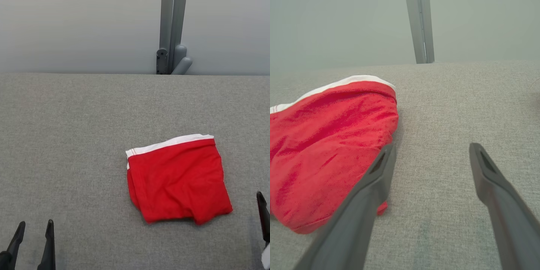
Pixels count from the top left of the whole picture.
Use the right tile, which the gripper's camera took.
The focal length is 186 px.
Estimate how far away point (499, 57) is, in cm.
65.7
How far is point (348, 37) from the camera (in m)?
0.681
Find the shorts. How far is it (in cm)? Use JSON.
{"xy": [313, 150], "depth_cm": 17.1}
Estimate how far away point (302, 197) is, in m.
0.142
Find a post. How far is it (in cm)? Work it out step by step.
Location: (420, 30)
Opposite edges: (411, 32), (432, 30)
Span in pixels = √((432 − 411)² + (32 − 30)²) = 21 px
Real span ≈ 7.2 cm
Depth = focal length × real span / span in pixels = 186 × 7.2 / 21 = 63.8 cm
